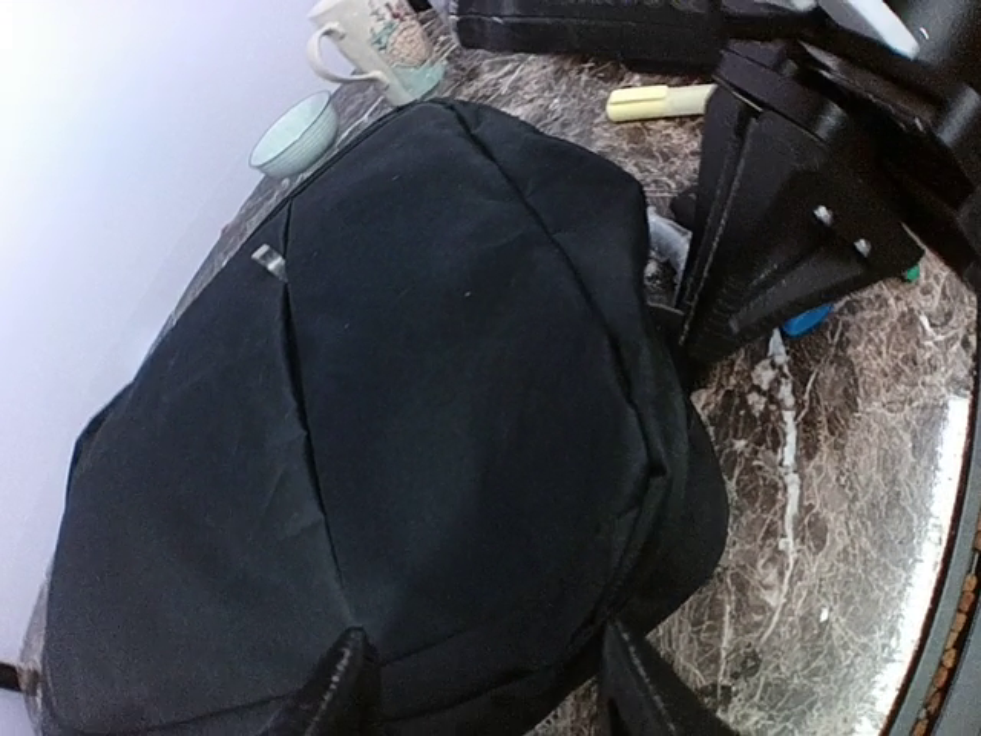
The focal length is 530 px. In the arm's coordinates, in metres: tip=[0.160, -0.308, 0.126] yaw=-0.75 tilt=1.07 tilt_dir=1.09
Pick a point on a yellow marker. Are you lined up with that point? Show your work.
Yellow marker: at (635, 103)
Where the gripper would land if lowered vertically: (533, 652)
Error right in the image ≈ 0.070 m
Error up in the image ≈ 0.314 m
Image right, in the arm's axes = (cos(yaw), sin(yaw)) = (cos(-0.75), sin(-0.75)) = (0.732, -0.682)
Image up, in the arm's axes = (-sin(yaw), cos(yaw)) = (0.682, 0.732)
Move = error right · image right + error up · image up = 0.070 · (0.732, -0.682) + 0.314 · (0.682, 0.732) = (0.265, 0.182) m
Target = tip + move = (0.160, -0.308) + (0.265, 0.182) = (0.425, -0.126) m
Length of the move = √(0.265² + 0.182²) = 0.321 m
Lined up (within 0.02 m)? 0.321 ≥ 0.02, so no
